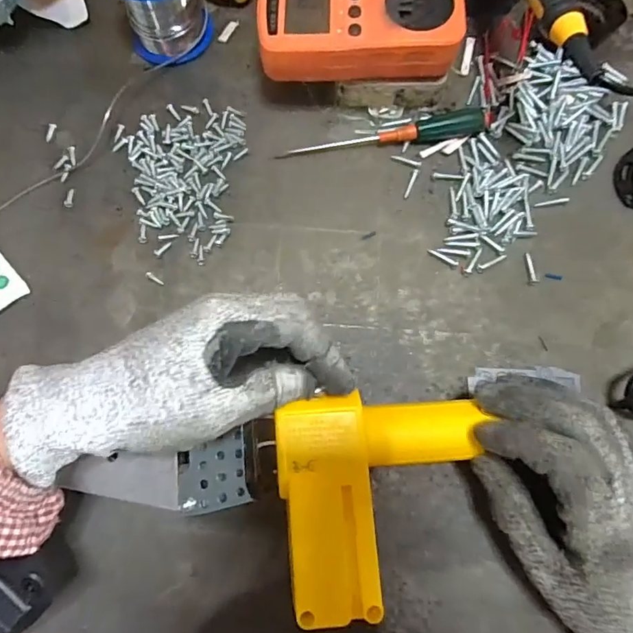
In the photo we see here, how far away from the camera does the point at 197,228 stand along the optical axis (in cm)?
32.9

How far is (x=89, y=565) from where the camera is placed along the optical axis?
28.6 centimetres

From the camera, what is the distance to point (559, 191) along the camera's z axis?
340mm

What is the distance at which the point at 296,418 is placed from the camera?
257 mm

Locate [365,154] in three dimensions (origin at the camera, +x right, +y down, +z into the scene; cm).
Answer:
(3.5, -11.8, 34.6)

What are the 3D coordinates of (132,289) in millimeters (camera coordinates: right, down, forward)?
(-126, -19, 320)

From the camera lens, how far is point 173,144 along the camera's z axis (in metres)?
0.340

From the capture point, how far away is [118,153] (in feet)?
1.113

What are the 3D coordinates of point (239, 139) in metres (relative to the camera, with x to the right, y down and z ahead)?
(-0.057, -0.130, 0.343)

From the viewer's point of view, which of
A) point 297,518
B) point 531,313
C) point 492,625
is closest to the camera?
point 297,518

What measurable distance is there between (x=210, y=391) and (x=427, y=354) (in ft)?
0.507

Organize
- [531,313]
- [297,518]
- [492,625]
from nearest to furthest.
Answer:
[297,518] → [492,625] → [531,313]

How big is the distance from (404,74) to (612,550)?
28.8cm

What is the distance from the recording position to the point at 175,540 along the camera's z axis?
0.291m

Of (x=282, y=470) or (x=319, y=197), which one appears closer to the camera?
(x=282, y=470)

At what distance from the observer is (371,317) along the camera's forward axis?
0.323m

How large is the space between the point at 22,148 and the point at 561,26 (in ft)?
1.182

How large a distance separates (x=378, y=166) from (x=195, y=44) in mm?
173

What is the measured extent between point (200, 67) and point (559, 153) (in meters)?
0.272

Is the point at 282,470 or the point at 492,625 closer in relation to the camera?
the point at 282,470

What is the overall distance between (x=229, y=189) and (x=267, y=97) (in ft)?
0.263

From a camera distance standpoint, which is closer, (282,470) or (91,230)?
(282,470)

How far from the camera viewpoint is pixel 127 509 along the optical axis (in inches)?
11.51
